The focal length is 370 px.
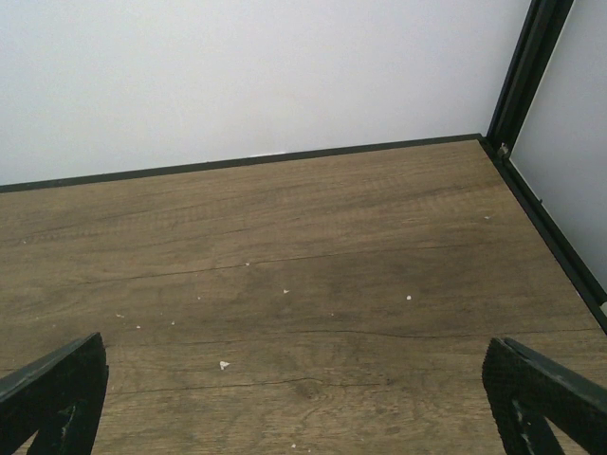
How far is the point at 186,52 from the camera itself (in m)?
0.425

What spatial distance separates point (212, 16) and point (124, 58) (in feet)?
0.382

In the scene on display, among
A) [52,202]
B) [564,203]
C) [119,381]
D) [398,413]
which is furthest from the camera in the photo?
[52,202]

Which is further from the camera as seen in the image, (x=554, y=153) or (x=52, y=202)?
(x=52, y=202)

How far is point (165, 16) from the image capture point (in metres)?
0.397

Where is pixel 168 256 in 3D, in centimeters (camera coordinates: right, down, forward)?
(-14.5, 3.1, 40.0)

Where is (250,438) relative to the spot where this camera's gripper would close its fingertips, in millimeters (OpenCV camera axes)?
(-39, 122, 176)

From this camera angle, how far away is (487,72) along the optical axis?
0.462 meters

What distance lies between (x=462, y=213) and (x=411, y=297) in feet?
0.414

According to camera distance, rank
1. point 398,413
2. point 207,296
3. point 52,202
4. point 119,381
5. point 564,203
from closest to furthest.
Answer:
point 398,413 < point 119,381 < point 207,296 < point 564,203 < point 52,202

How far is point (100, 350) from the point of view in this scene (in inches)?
3.38

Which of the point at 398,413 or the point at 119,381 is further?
the point at 119,381

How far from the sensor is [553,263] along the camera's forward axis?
34.8 centimetres

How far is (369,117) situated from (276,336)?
1.055ft

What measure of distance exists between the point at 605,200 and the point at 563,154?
0.247 feet

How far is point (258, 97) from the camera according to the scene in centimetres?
47.1

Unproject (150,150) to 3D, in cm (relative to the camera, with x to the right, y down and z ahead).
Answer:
(-21.3, -10.9, 51.8)

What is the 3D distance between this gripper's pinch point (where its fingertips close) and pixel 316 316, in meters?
0.245

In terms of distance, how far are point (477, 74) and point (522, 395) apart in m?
0.486

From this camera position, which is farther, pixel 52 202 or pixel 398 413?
pixel 52 202

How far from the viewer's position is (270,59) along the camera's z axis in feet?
1.434

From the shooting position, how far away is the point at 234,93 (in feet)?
1.525

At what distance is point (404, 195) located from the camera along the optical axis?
430mm

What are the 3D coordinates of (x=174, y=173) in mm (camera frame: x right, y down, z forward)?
(-178, -75, 516)

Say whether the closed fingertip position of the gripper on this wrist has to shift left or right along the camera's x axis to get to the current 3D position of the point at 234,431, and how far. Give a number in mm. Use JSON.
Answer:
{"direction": "left", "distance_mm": 52}

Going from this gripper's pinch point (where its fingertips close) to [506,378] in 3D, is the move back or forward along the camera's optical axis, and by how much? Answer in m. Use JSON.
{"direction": "back", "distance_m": 0.019}

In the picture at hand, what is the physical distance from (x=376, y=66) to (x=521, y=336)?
335 mm
